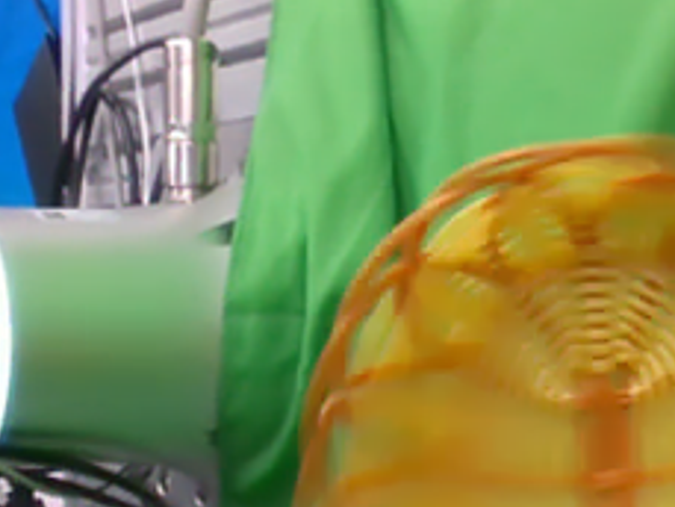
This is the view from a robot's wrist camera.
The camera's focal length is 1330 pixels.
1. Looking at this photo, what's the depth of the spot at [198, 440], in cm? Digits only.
64.3
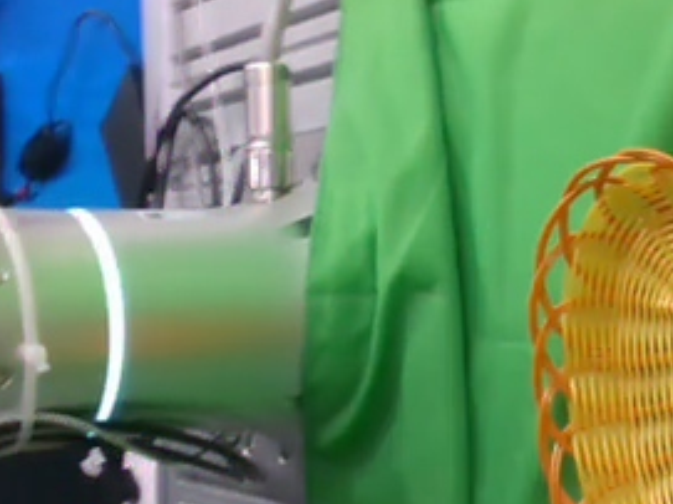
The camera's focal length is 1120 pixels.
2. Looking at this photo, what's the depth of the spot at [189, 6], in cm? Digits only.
86.9
